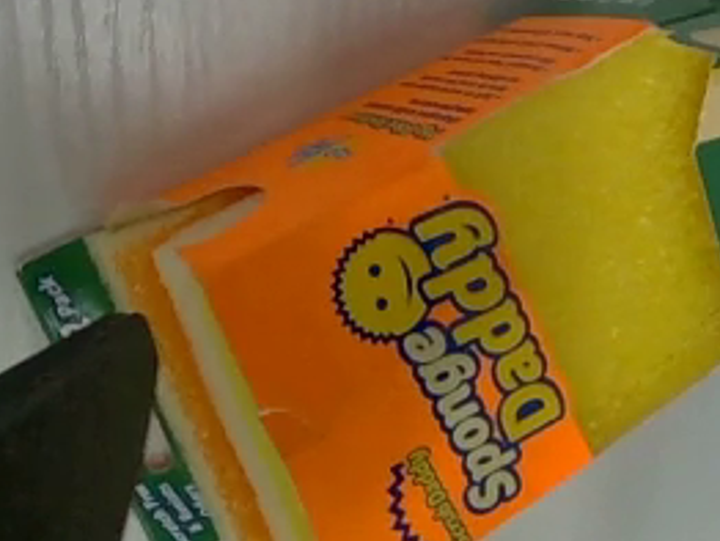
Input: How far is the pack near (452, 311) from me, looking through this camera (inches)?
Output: 6.8
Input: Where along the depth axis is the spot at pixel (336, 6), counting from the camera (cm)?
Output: 20.3
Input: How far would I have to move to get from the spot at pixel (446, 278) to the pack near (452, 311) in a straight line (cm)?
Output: 0.6
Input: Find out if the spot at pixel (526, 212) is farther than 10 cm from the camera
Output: Yes.
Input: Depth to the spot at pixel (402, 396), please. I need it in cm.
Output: 17.2
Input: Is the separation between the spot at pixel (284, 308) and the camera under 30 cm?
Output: Yes.
